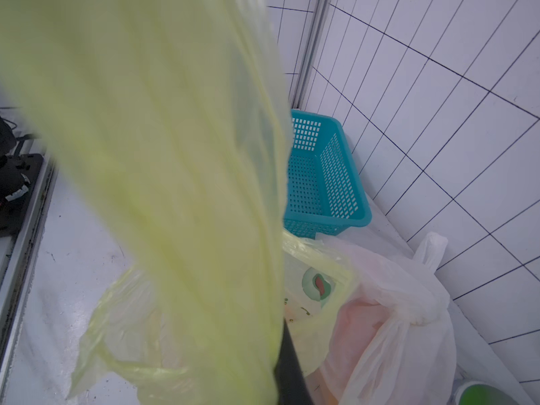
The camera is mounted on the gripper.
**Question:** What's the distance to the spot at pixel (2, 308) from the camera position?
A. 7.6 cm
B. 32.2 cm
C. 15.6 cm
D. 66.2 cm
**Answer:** B. 32.2 cm

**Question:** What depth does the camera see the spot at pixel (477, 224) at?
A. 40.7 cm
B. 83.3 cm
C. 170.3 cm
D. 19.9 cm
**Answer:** A. 40.7 cm

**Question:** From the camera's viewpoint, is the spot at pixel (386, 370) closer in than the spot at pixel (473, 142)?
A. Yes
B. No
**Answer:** A. Yes

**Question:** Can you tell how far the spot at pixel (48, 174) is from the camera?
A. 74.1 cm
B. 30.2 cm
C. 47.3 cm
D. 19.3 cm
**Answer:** C. 47.3 cm

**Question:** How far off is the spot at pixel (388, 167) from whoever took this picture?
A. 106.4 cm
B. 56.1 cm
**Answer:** B. 56.1 cm

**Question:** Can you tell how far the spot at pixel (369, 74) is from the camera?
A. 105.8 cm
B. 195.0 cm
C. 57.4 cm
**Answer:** C. 57.4 cm

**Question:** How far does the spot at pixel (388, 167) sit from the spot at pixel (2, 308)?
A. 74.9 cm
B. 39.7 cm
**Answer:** A. 74.9 cm

